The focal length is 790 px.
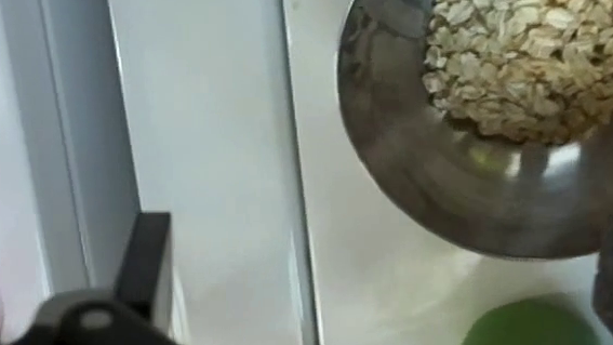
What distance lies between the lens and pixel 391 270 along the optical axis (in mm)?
366

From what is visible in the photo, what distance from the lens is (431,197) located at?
279 mm

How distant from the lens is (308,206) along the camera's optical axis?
0.369 metres

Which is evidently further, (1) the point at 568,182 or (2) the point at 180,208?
(2) the point at 180,208

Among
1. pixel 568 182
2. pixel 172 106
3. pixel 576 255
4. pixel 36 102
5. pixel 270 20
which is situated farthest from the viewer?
pixel 36 102

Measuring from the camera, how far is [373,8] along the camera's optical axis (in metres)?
0.271

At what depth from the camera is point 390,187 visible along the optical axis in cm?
27.7

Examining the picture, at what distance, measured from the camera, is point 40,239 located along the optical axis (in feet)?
1.415

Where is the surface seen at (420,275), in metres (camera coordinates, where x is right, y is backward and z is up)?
(0.050, -0.362, -0.046)

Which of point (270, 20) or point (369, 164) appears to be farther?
point (270, 20)

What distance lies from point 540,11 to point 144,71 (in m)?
0.181

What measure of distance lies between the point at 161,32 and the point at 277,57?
5.7 cm

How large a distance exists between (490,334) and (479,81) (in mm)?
100

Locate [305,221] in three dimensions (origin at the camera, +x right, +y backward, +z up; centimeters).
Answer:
(-0.1, -37.6, -2.3)

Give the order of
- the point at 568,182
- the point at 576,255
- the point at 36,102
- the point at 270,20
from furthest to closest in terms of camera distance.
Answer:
the point at 36,102 → the point at 270,20 → the point at 568,182 → the point at 576,255

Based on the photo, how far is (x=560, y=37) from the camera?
0.281 m

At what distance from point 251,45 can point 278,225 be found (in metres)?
0.086

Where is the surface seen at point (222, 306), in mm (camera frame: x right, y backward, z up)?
(-44, -404, -68)

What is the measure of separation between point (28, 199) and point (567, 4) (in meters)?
0.290

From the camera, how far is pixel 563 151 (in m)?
0.302

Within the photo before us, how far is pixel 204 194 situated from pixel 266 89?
64mm

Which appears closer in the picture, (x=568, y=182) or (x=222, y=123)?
(x=568, y=182)

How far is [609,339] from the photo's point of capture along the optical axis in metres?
0.342
